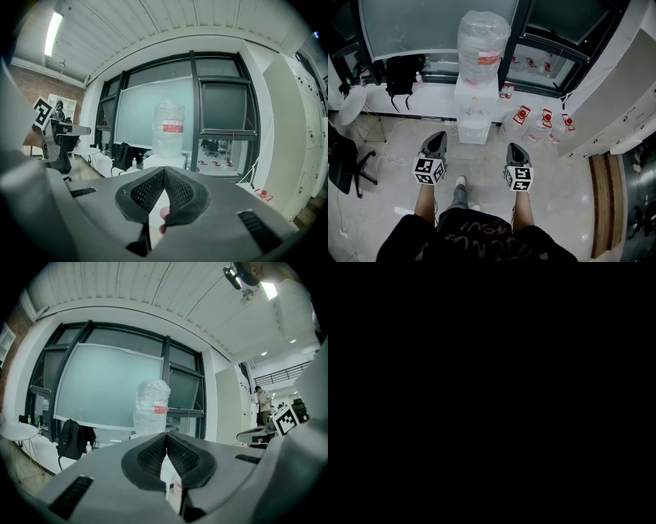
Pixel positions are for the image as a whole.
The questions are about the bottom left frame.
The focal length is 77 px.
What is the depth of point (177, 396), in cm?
137.7
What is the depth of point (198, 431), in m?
1.435
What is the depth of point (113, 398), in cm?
93.5
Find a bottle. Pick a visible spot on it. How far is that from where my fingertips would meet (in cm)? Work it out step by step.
Where the fingertips would meet: pixel (169, 428), depth ≈ 11.0 cm
Bottle: pixel (152, 411), depth ≈ 51.3 cm
Forward = object depth − fingertip depth = 51.3 − 11.0 = 40.3 cm
Right of the fingertips ≈ -9.0 cm
Down from the fingertips ≈ 6.9 cm
Straight-line distance = √(forward² + right² + down²) = √(40.3² + (-9.0)² + 6.9²) = 41.9 cm
